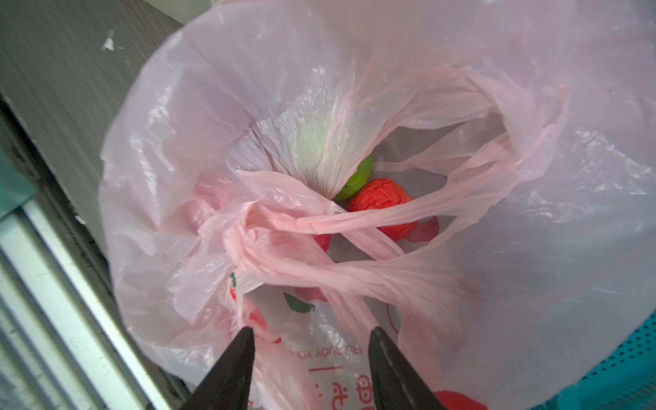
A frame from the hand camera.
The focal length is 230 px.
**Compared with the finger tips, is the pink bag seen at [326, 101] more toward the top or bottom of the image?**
top

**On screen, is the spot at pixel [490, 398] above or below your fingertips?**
below

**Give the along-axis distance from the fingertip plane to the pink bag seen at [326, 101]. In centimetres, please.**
7.0cm

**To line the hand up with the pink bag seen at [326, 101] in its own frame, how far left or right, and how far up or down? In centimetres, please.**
right: 0.3cm, up: 8.0cm

